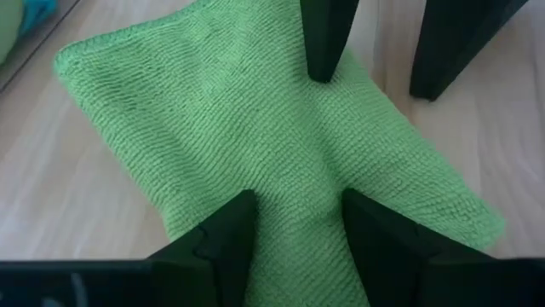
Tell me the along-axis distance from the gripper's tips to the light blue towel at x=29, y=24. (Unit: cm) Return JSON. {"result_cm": 9.1}
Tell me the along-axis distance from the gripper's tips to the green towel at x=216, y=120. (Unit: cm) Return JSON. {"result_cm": 1.6}
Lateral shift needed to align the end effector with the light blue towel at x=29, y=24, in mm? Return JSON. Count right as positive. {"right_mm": -164}
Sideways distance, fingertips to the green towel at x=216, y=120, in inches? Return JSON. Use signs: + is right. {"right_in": -1.3}
